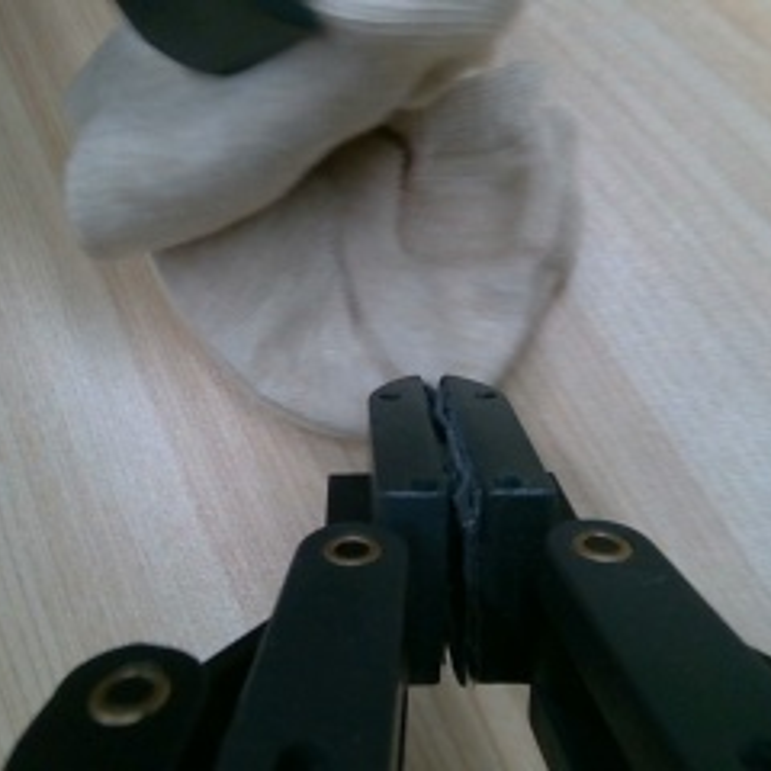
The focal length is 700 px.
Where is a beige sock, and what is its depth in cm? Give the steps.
Location: (383, 281)
Endpoints: (234, 371), (571, 176)
Apparent size = sqrt((571 - 234)^2 + (371 - 176)^2) = 389 px
Real size ≈ 7.3 cm
Depth = focal length * real size / apparent size = 700 * 7.3 / 389 = 13.1 cm
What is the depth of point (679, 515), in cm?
11.2
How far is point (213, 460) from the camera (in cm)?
12.6
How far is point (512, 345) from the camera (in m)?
0.121
